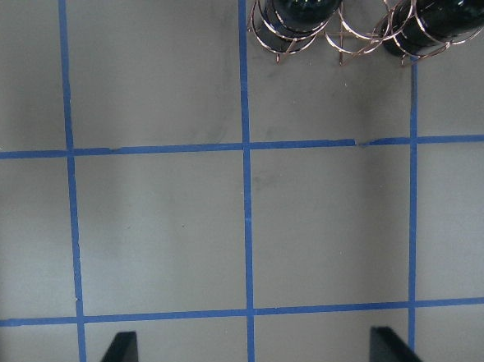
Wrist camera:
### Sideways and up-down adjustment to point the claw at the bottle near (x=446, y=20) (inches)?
Right: 8.4 in, up: 8.5 in

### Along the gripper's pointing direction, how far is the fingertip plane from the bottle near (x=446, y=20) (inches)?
Around 9.5 in

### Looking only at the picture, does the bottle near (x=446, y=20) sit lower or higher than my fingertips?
Higher

